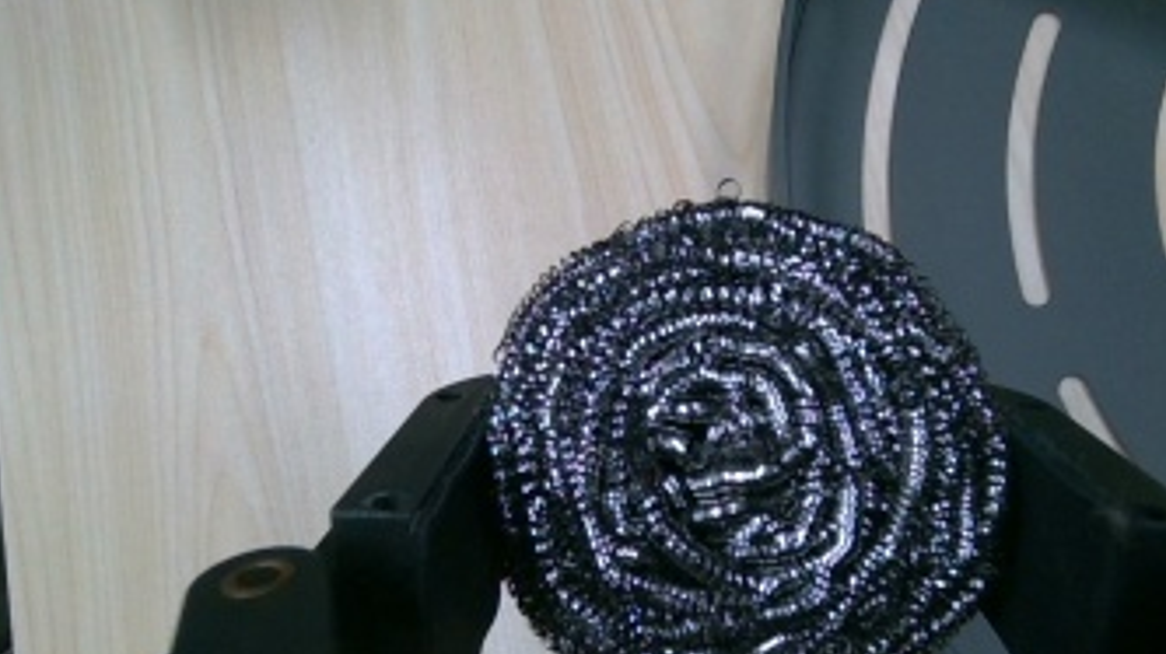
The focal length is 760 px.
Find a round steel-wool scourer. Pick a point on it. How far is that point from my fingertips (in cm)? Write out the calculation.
Where the fingertips would meet: at (713, 428), depth ≈ 11.2 cm
Round steel-wool scourer: at (751, 445), depth ≈ 7.6 cm
Ahead = object depth − fingertip depth = 7.6 − 11.2 = -3.6 cm
Right of the fingertips ≈ 0.1 cm
Down from the fingertips ≈ -0.1 cm
Straight-line distance = √(ahead² + right² + down²) = √((-3.6)² + 0.1² + (-0.1)²) = 3.6 cm
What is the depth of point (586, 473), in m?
0.078
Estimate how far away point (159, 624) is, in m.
0.214
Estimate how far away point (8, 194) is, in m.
0.238
